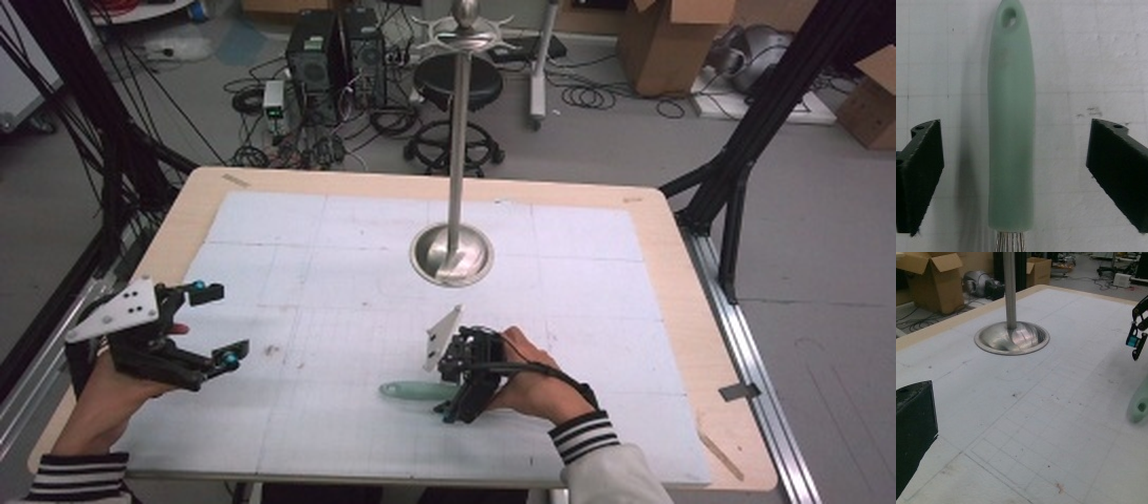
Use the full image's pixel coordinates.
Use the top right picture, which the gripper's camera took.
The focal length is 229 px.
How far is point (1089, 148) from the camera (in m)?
0.100
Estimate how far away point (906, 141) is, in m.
0.132
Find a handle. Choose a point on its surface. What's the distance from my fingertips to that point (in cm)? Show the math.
Where the fingertips would meet: pixel (1009, 139), depth: about 11.2 cm
Handle: pixel (1010, 121), depth: about 11.1 cm
Ahead = object depth - fingertip depth = 11.1 - 11.2 = -0.1 cm
Right of the fingertips: about 0.1 cm
Down from the fingertips: about -0.9 cm
Total distance = sqrt(ahead^2 + right^2 + down^2) = sqrt((-0.1)^2 + 0.1^2 + (-0.9)^2) = 0.9 cm
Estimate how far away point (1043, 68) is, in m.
0.140
